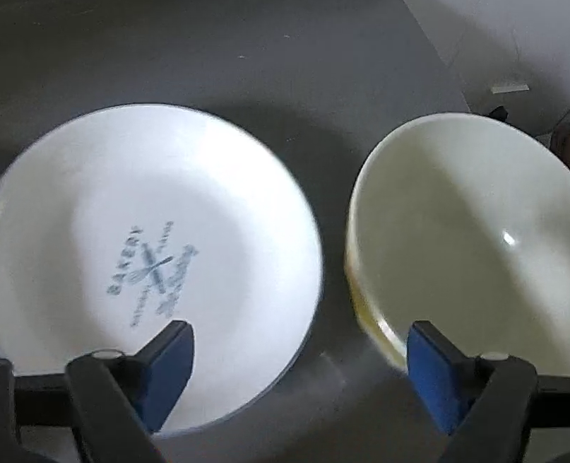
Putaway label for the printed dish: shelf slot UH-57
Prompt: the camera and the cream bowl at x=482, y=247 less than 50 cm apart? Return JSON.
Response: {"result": true}

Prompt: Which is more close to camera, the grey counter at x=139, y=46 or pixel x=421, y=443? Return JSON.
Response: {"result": "pixel x=421, y=443"}

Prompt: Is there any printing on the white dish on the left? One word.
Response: Yes

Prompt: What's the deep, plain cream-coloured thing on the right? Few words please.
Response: A bowl

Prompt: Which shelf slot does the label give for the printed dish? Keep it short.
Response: UH-57

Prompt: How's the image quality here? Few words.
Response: Slightly soft and grainy

